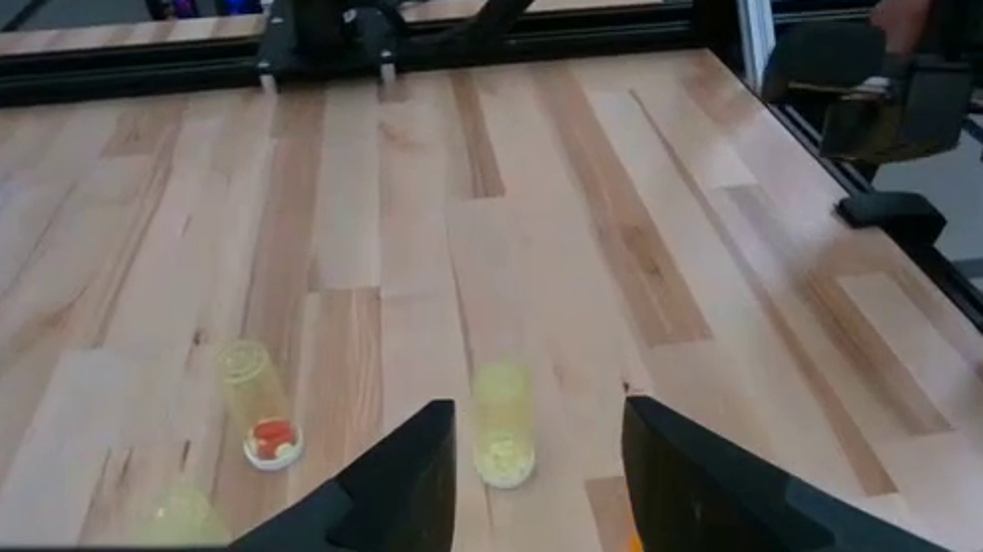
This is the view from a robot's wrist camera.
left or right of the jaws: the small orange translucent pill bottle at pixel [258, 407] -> left
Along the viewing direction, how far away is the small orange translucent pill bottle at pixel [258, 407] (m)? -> around 0.275 m
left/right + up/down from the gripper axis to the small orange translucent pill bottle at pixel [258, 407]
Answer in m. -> left: 0.108 m; down: 0.076 m
